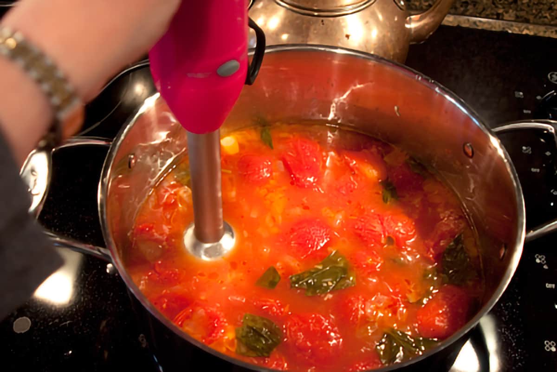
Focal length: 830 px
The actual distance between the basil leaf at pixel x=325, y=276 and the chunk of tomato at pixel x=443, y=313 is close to ninety-five millimetres.
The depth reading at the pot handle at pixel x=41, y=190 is six hundred seventy-six millimetres.
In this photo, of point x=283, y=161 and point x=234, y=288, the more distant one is point x=283, y=161.
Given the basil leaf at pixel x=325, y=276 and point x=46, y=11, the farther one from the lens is the basil leaf at pixel x=325, y=276.
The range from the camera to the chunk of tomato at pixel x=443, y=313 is six hundred thirty-seven millimetres.
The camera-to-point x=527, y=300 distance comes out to six hundred forty-nine millimetres.
